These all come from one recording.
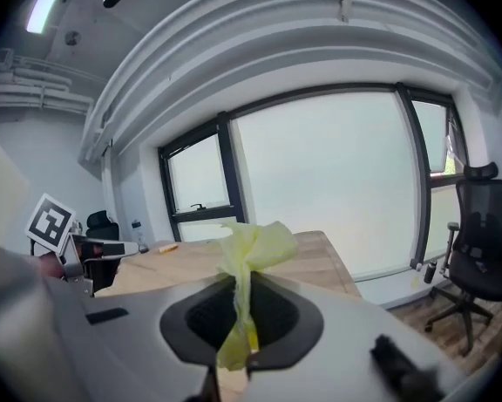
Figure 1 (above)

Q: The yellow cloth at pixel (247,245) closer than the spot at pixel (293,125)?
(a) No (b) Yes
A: b
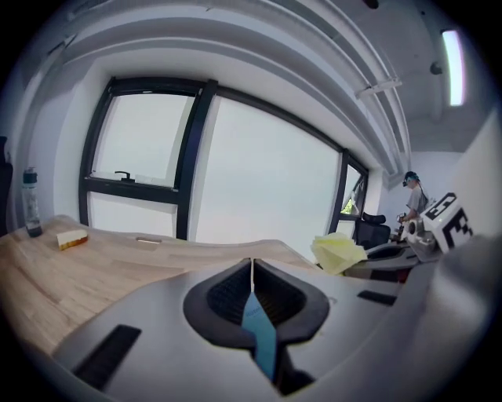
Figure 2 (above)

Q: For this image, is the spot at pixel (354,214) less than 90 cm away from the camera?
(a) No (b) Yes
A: a
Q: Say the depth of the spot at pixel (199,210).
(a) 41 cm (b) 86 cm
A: b
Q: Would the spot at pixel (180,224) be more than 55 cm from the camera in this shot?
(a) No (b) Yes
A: b
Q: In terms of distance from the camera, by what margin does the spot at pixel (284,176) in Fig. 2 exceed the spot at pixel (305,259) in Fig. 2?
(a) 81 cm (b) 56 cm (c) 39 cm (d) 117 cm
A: b
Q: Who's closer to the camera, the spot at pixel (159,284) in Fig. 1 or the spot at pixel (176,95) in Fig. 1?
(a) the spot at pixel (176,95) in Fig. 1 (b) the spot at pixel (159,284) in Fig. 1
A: b
